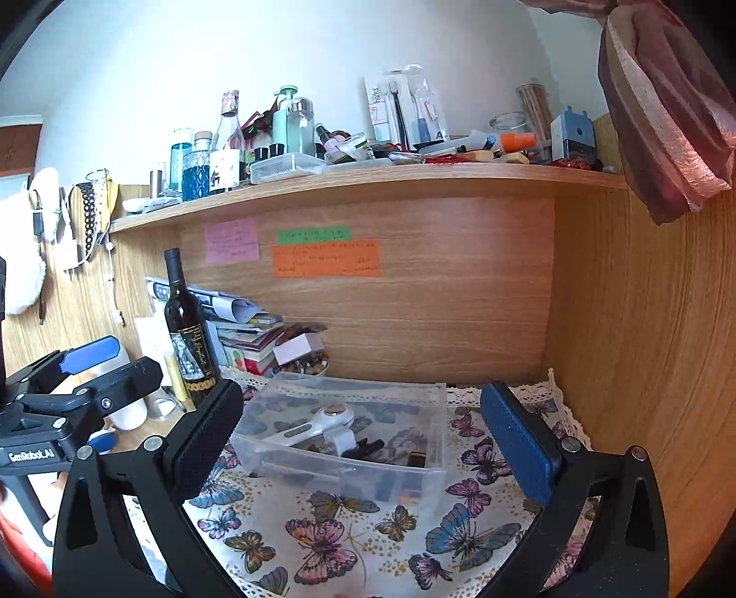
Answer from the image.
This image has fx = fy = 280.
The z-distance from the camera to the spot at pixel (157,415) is 41.2 centimetres.
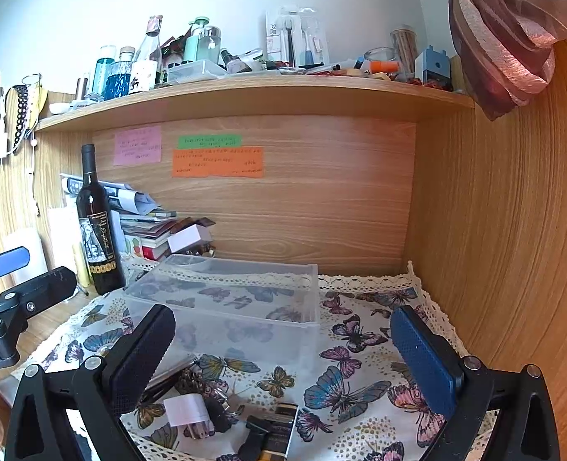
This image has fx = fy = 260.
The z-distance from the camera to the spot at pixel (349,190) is 50.9 centimetres.
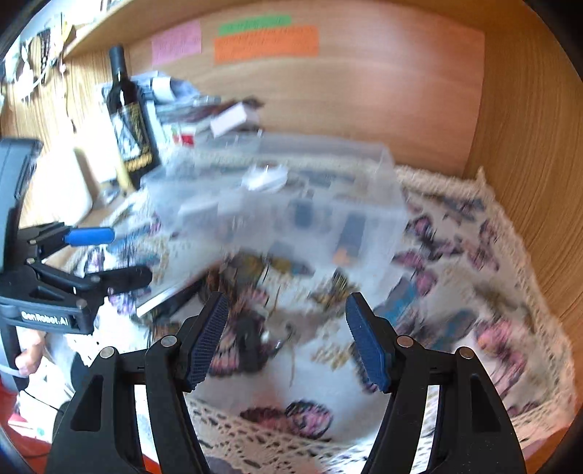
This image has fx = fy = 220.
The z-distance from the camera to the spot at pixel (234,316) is 17.1 centimetres.
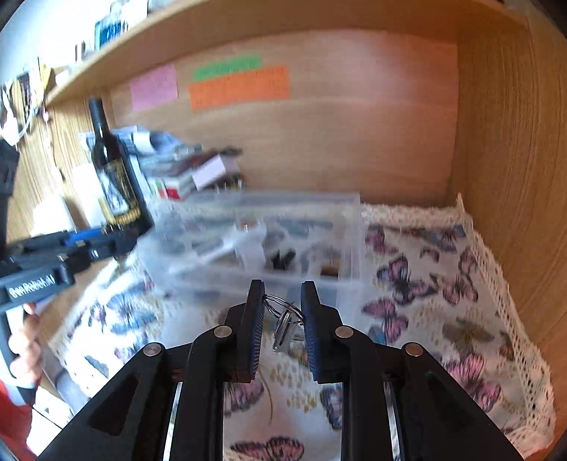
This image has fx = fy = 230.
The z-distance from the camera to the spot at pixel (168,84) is 37.5 centimetres.
